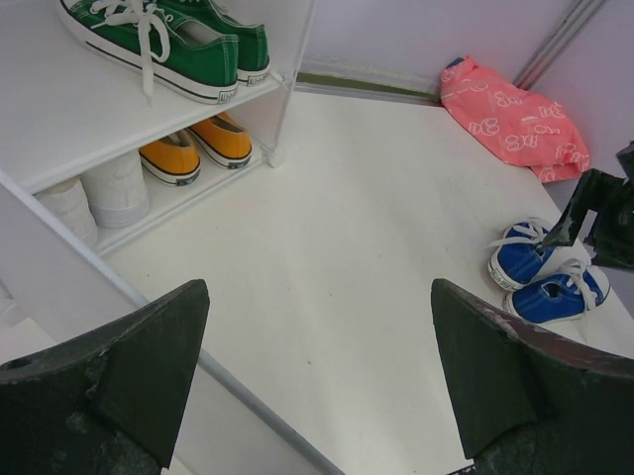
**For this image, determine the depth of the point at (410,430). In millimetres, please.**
477 mm

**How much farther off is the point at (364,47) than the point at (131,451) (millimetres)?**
741 mm

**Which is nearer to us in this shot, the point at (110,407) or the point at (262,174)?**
The point at (110,407)

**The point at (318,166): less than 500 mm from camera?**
No

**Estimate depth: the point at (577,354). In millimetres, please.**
73 mm

